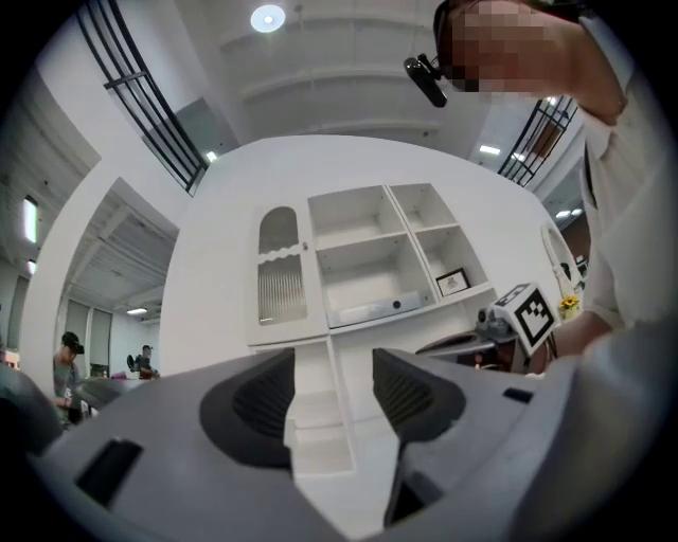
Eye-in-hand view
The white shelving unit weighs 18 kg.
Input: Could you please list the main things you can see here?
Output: I can see a white shelving unit, a small framed picture, a black-and-white marker cube, a yellow flower, gripper jaws and a few people.
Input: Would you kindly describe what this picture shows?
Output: It is a fisheye view past a gripper's dark jaws towards white furniture against a white wall, with a person in a white top close by on the right and others in the background.
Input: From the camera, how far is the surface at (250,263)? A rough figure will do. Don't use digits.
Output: sixty-one centimetres
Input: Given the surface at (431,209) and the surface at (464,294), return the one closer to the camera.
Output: the surface at (464,294)
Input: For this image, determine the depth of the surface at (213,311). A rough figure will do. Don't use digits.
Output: seventy-nine centimetres
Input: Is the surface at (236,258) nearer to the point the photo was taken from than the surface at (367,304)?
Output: no
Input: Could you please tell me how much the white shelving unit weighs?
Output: The white shelving unit weighs 18 kg.
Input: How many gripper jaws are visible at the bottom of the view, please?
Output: There are two gripper jaws.
